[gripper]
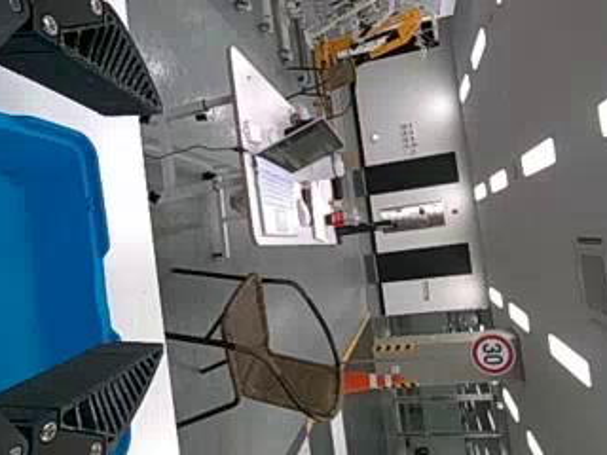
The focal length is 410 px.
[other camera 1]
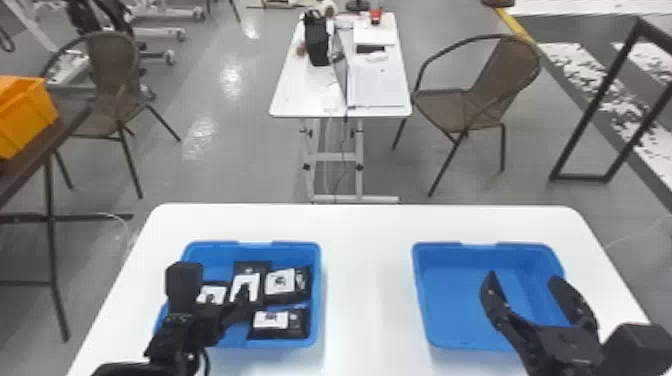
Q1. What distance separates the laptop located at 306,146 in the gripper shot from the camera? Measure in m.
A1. Depth: 1.35 m.

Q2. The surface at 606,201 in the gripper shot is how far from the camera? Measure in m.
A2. Approximately 3.48 m.

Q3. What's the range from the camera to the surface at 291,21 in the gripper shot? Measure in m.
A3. Looks like 4.92 m.

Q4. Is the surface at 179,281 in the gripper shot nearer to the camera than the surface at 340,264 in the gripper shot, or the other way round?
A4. The surface at 179,281 in the gripper shot is in front.

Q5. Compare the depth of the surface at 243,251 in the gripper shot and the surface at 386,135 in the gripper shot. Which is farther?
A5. The surface at 386,135 in the gripper shot is the farther one.

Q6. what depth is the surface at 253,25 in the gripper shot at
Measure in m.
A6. Depth: 3.64 m.

